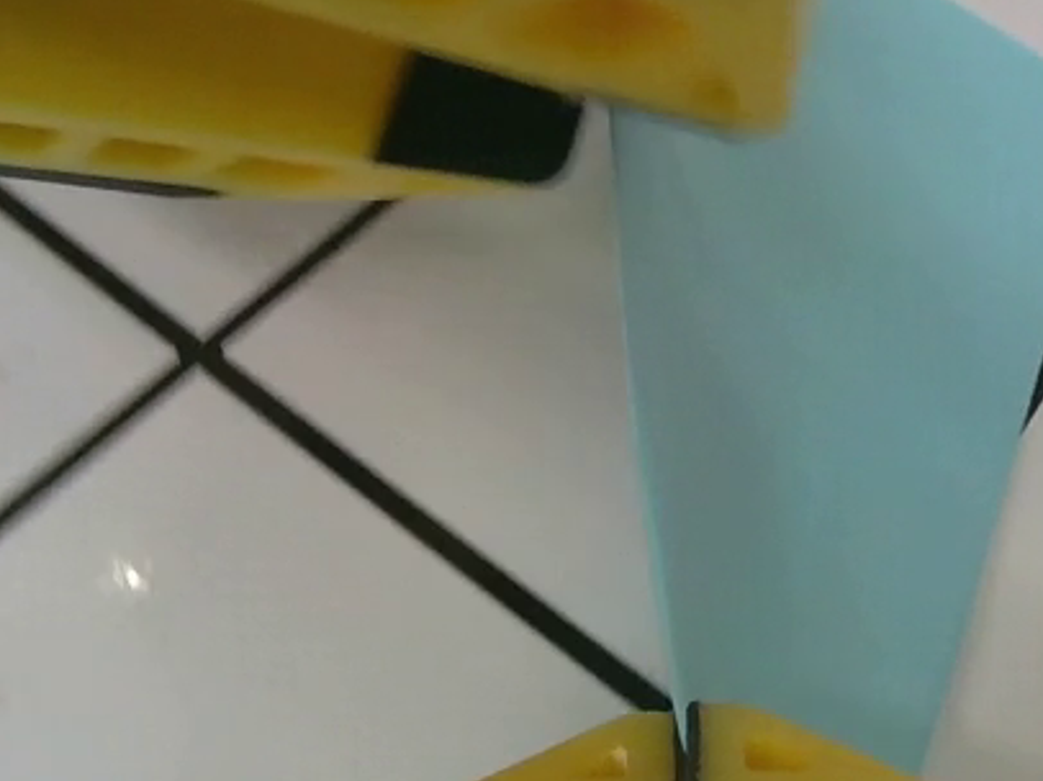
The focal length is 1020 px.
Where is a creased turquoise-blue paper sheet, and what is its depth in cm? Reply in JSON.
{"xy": [841, 281], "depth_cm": 15.9}
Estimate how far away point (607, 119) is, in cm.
17.5
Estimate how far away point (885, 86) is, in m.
0.182
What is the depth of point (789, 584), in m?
0.134
